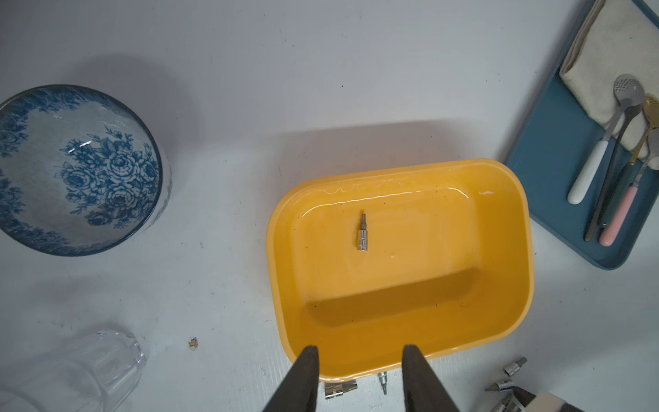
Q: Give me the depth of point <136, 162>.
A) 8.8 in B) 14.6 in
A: A
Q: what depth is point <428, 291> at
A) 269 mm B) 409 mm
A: A
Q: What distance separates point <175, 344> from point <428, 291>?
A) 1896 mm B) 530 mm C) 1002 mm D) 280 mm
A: D
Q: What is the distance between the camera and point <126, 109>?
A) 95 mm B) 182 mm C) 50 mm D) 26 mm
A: B
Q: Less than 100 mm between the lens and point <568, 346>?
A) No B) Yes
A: A
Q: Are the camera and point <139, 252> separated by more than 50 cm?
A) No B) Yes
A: A
